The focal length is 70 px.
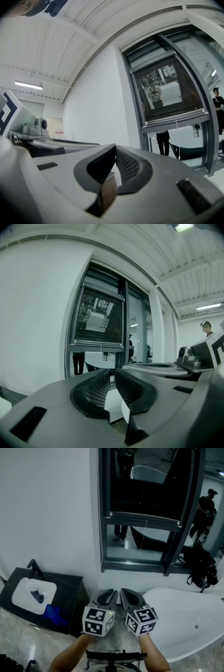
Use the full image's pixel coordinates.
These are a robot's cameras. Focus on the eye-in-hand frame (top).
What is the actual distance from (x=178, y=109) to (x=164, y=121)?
0.554 feet

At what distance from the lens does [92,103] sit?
2.945 feet

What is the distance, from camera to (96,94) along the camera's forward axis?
860 millimetres

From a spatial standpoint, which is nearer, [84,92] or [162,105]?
[162,105]

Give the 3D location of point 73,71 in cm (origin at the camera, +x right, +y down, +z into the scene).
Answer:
(-113.0, -117.9, 161.4)

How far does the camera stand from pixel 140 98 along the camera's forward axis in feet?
2.31

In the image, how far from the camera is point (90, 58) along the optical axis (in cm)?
121.4

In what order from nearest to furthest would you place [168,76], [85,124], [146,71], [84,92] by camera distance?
1. [168,76]
2. [146,71]
3. [85,124]
4. [84,92]

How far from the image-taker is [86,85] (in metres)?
1.15

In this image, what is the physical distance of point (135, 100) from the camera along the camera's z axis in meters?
0.70

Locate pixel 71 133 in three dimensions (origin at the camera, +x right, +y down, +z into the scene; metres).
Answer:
(-0.953, 0.501, 1.420)

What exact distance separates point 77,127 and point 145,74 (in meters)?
1.40

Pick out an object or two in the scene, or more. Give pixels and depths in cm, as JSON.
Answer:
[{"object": "blind", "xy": [168, 92], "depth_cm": 50.2}]

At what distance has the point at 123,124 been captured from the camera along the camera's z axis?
20.23 inches

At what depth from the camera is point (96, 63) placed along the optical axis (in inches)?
41.36

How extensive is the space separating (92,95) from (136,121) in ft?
2.21

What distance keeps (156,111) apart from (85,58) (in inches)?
65.53

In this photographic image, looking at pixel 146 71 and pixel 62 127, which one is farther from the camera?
pixel 62 127
